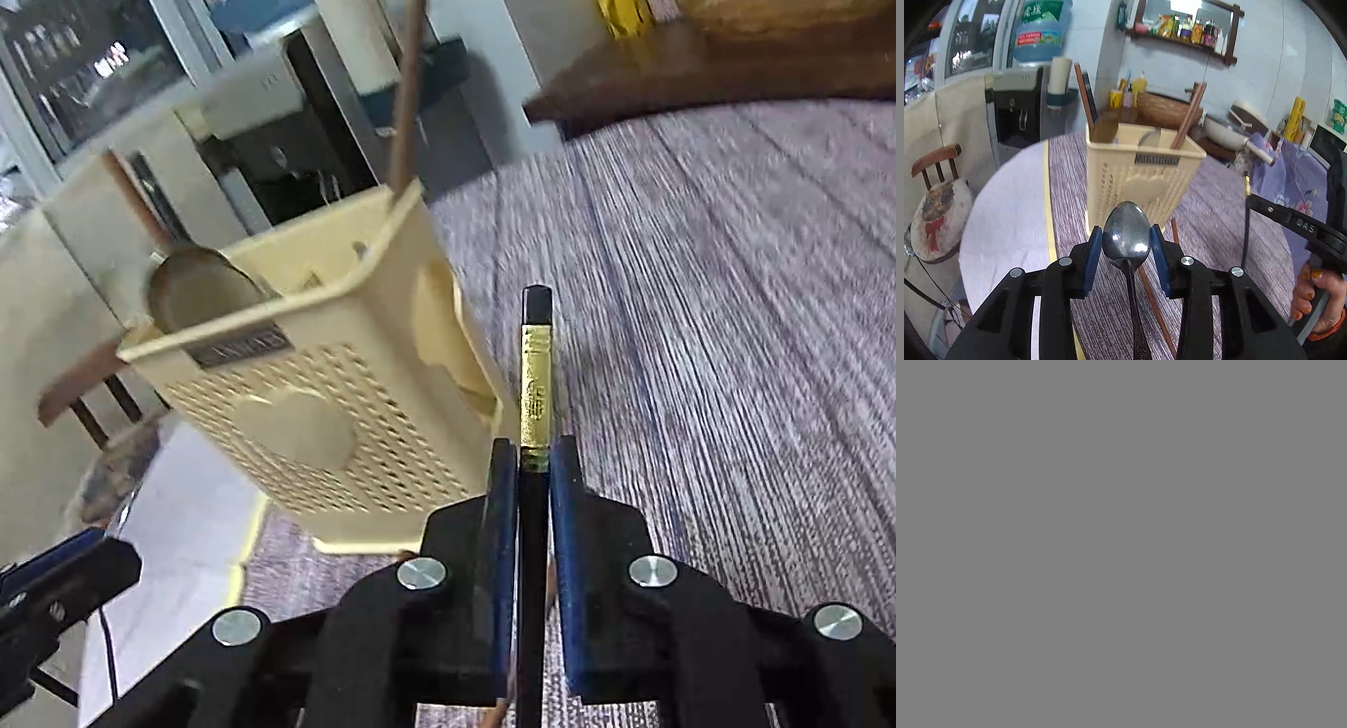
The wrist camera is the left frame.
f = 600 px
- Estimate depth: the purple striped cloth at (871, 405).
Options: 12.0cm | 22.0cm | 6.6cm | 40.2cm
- 22.0cm
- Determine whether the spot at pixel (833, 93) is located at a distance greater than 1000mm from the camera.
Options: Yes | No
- No
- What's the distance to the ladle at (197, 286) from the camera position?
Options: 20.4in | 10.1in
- 10.1in
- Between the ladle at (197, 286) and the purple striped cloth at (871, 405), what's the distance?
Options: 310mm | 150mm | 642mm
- 310mm
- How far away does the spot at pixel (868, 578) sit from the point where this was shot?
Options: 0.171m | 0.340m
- 0.171m
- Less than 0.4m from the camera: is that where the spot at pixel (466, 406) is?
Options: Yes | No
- Yes
